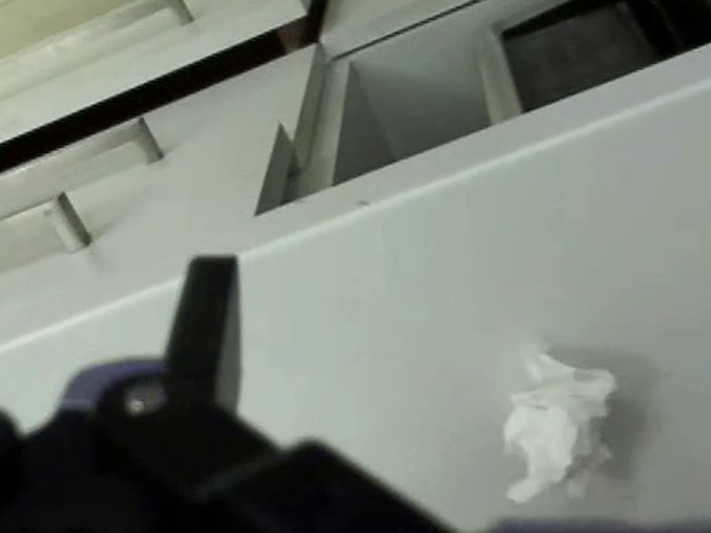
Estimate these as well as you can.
Comparing how far the surface at <615, 397> and the surface at <552, 16> are from the camera, the farther is the surface at <552, 16>.
The depth of the surface at <430, 201> is 43.2 centimeters.
Of the surface at <549, 208> and the surface at <391, 140>, the camera is closer to the surface at <549, 208>.
Judging by eye, the surface at <408, 374> is 47.3 centimeters from the camera.
Relative to the camera, the surface at <460, 461> sits at a depth of 49.5 centimeters.
distance from the surface at <549, 208> to the surface at <552, 16> is roughly 36.8 centimeters
Between the surface at <391, 140> and the surface at <408, 374>, the distance is 38.3 centimeters.
